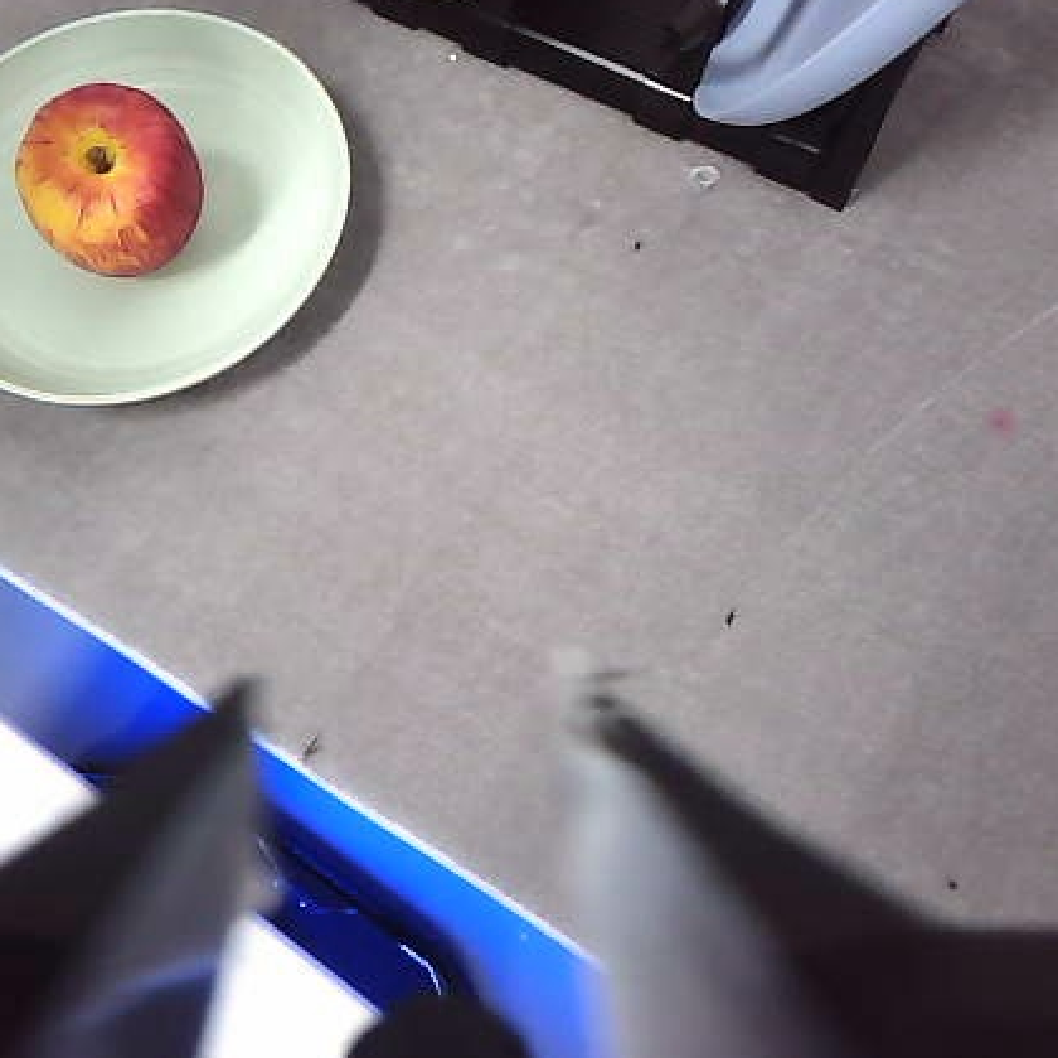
How broad is the apple, in mm? Roughly is fine.

around 69 millimetres

